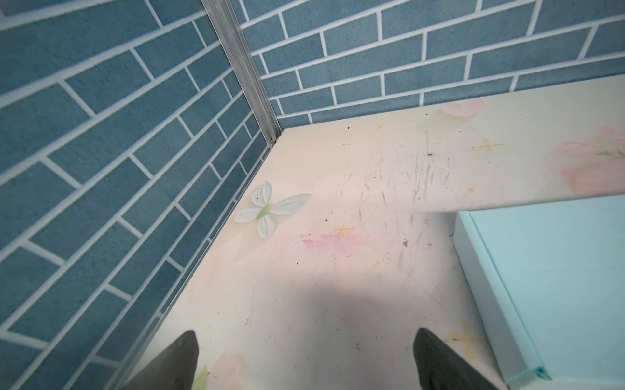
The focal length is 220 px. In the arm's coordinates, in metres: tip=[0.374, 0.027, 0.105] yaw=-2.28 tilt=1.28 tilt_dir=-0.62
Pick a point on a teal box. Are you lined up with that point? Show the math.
Teal box: pixel (541, 256)
Going straight down, the gripper lands at: (340, 387)
Offset right in the image ≈ 0.140 m
Offset up in the image ≈ 0.047 m
Image right, in the arm's axes = (cos(yaw), sin(yaw)) = (cos(-2.28), sin(-2.28)) = (-0.651, -0.759)
Image up, in the arm's axes = (-sin(yaw), cos(yaw)) = (0.759, -0.651)
Move = offset right × image right + offset up × image up = 0.140 × (-0.651, -0.759) + 0.047 × (0.759, -0.651) = (-0.055, -0.137) m
New position = tip + move = (0.374, 0.027) + (-0.055, -0.137) = (0.319, -0.110) m
Length of the move = √((-0.055)² + (-0.137)²) = 0.148 m
Lined up (within 0.02 m)? 0.148 ≥ 0.02, so no
